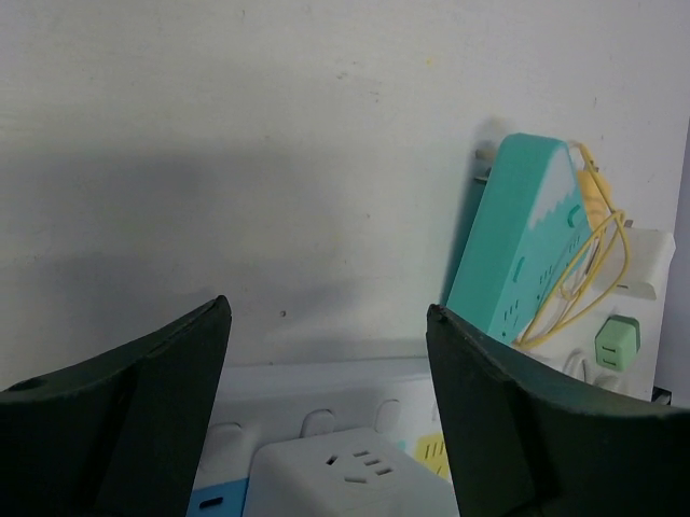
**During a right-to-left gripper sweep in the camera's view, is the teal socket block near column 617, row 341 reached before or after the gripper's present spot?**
before

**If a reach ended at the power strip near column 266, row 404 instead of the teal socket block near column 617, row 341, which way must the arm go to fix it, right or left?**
right

